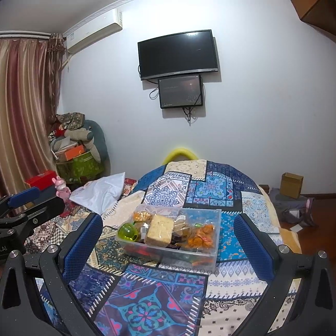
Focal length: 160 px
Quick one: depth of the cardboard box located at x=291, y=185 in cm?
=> 105
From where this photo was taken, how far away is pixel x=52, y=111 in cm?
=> 167
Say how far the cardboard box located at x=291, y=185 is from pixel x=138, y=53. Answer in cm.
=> 184
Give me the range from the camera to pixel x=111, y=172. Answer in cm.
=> 195
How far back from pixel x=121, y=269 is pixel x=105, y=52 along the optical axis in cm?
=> 107
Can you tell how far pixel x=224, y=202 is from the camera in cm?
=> 60
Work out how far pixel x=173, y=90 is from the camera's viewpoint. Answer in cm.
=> 131
